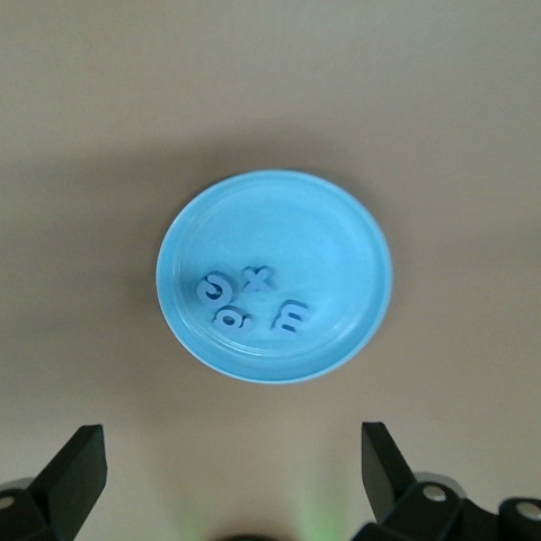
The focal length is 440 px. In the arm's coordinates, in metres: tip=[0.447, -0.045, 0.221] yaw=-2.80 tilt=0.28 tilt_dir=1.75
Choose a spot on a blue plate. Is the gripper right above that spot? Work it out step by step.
Blue plate: at (275, 267)
Going straight down, the gripper lands at: (258, 241)
Offset right in the image ≈ 0.015 m
Offset up in the image ≈ -0.024 m
Image right, in the arm's axes = (cos(yaw), sin(yaw)) = (cos(-2.80), sin(-2.80)) = (-0.942, -0.335)
Image up, in the arm's axes = (-sin(yaw), cos(yaw)) = (0.335, -0.942)
Move = offset right × image right + offset up × image up = 0.015 × (-0.942, -0.335) + (-0.024) × (0.335, -0.942) = (-0.022, 0.018) m
Target = tip + move = (0.447, -0.045) + (-0.022, 0.018) = (0.425, -0.027) m
Length of the move = √((-0.022)² + 0.018²) = 0.028 m
Lined up (within 0.02 m)? 0.028 ≥ 0.02, so no
